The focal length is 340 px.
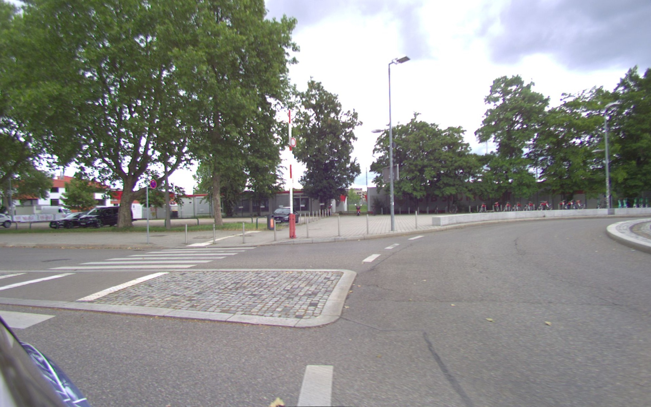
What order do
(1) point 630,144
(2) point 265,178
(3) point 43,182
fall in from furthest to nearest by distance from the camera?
1. (3) point 43,182
2. (1) point 630,144
3. (2) point 265,178

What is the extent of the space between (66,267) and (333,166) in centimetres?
3212

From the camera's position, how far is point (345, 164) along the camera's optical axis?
40803 mm

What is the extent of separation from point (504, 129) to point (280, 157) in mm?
26781

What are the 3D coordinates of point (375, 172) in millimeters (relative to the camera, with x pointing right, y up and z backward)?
(6548, 3515, -40518)

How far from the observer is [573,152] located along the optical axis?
122ft

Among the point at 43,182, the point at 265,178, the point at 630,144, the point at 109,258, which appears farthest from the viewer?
the point at 43,182

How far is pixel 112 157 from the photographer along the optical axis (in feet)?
85.1

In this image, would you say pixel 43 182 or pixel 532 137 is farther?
pixel 43 182

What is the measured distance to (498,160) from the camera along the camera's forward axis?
3753cm

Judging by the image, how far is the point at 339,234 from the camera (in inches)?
742

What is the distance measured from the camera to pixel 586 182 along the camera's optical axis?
35219 millimetres

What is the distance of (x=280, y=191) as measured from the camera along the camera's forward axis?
145 feet

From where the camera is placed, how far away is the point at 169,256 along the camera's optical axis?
42.9 ft

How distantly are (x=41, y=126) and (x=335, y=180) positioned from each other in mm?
28113

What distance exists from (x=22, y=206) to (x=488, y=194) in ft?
236

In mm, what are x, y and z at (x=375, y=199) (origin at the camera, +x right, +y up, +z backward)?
(7298, 309, -44651)

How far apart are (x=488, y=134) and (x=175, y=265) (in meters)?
37.8

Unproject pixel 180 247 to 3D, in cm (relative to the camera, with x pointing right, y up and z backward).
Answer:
(-666, -206, -1611)

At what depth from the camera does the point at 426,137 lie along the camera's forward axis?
36.8 meters

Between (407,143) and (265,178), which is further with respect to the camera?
(407,143)

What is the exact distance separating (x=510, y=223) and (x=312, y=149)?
2206 cm

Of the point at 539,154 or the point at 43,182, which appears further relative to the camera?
the point at 43,182
